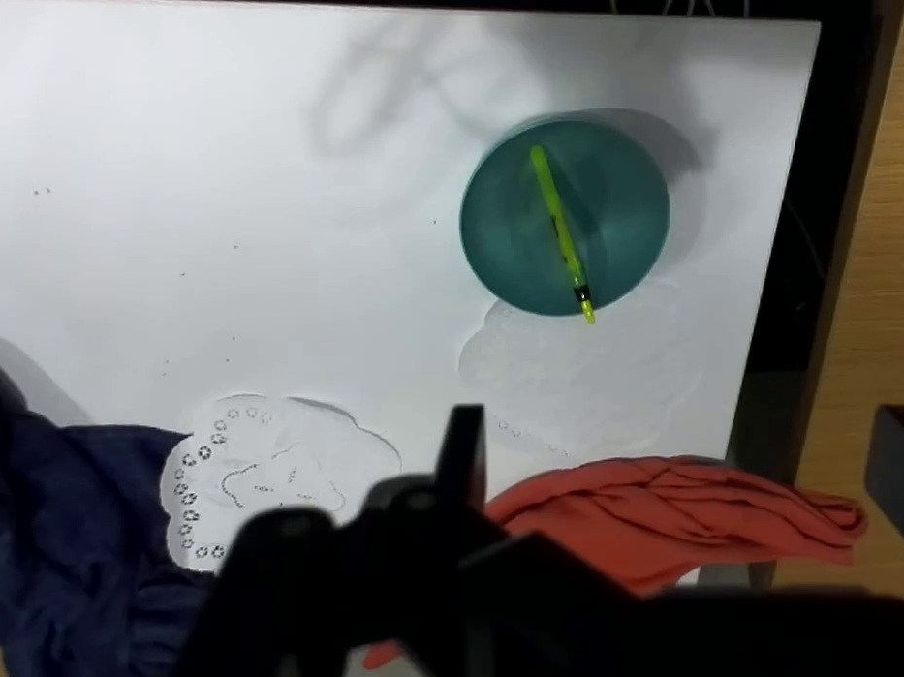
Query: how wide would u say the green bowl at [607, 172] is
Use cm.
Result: The green bowl at [607, 172] is roughly 17.3cm across.
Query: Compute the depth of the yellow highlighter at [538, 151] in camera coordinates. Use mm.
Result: Relative to the camera, the yellow highlighter at [538, 151] sits at a depth of 599mm.
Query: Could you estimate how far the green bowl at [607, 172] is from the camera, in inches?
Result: The range from the camera to the green bowl at [607, 172] is 24.3in.
